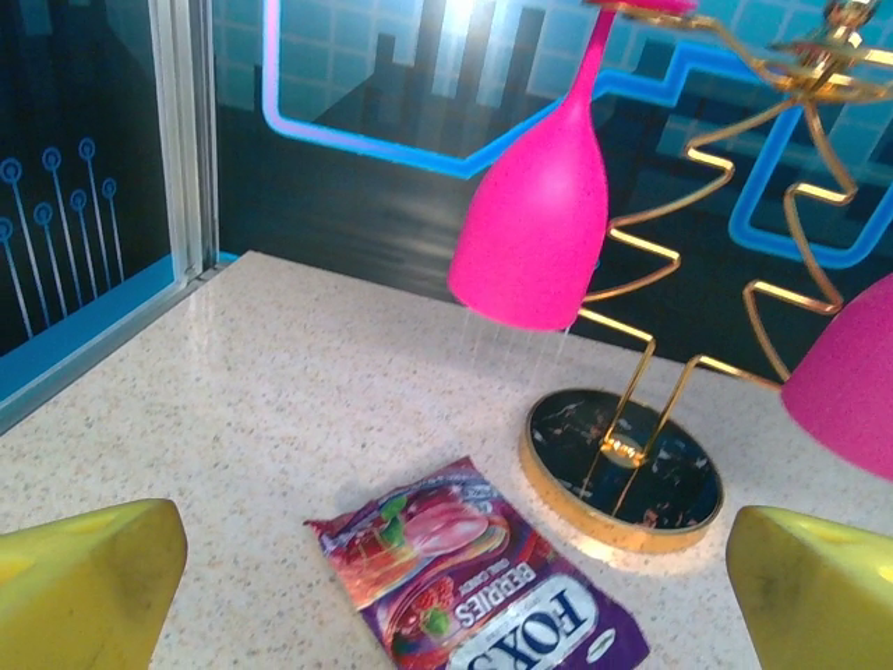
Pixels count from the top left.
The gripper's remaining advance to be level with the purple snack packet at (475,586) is 5.1 in.
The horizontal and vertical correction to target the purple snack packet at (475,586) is 0.5 in right and 7.0 in down.
